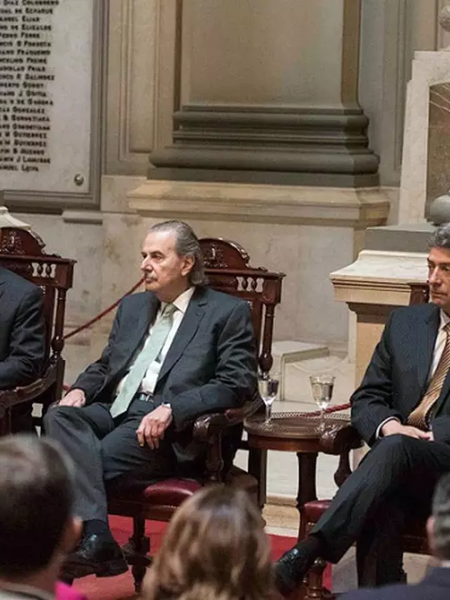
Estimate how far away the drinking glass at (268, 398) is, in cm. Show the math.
Opposite edges: (268, 373), (268, 418)
True size ≈ 14.3 cm
Size in pixels = 418 - 373 = 45 px
Focal length ≈ 3240 px
Depth = focal length × true size / size in pixels = 3240 × 14.3 / 45 = 1029.6 cm
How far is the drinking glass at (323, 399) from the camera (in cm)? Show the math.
Opposite edges: (314, 375), (321, 418)
True size ≈ 13.8 cm
Size in pixels = √((321 - 314)² + (418 - 375)²) = 44 px
Depth = focal length × true size / size in pixels = 3240 × 13.8 / 44 = 1016.2 cm
